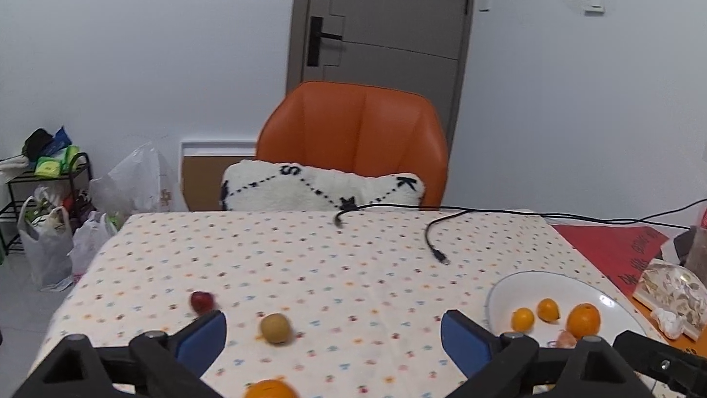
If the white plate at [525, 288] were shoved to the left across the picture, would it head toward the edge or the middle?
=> The middle.
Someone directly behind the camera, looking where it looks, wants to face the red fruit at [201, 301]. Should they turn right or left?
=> Left.
